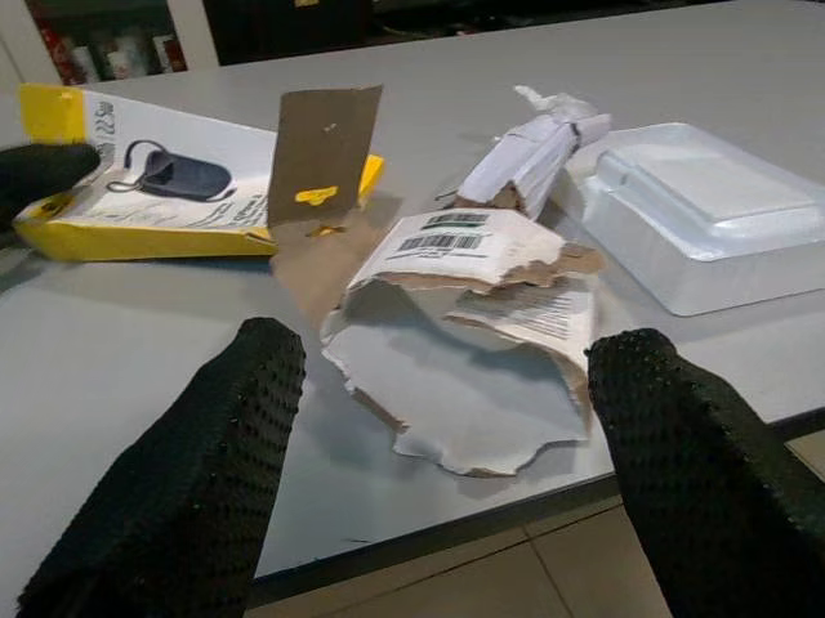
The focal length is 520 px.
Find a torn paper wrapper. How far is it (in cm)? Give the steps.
Location: (447, 334)
Opposite edges: (448, 469), (468, 211)
Span in the image = √((468 − 448)² + (469 − 211)²) = 259 px
Physical span ≈ 9.8 cm
Distance from the camera = focal length × physical span ÷ span in the image = 520 × 9.8 ÷ 259 = 19.7 cm
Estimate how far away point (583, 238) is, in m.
0.274
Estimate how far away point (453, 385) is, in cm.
19.1
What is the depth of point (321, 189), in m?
0.244
